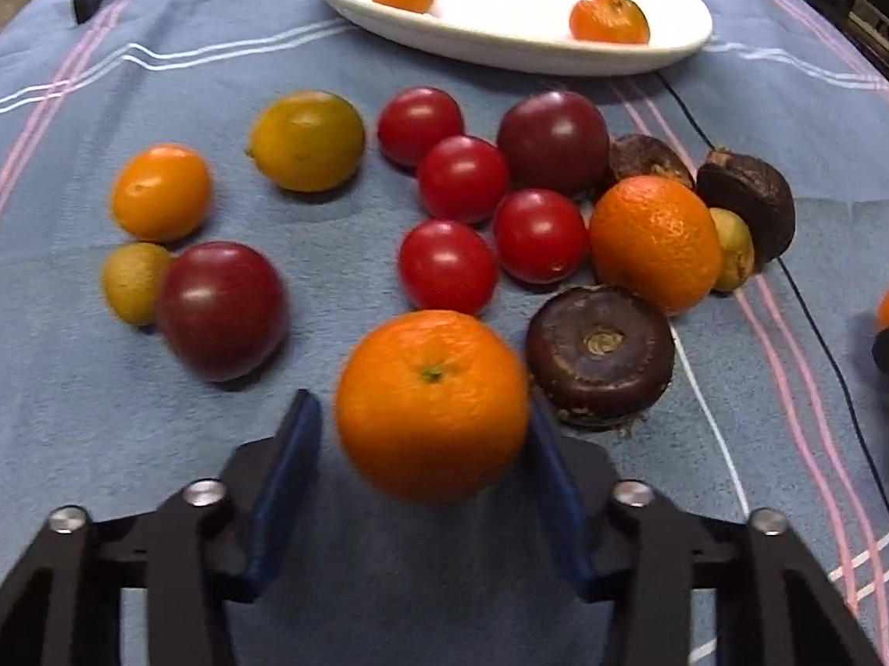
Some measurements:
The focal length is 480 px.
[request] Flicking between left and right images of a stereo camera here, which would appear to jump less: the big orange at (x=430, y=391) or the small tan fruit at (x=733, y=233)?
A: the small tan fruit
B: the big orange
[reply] A
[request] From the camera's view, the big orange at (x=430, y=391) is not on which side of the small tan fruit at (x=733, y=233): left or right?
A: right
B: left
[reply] A
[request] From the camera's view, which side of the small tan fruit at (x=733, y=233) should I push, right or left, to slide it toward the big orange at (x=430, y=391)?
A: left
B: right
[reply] B
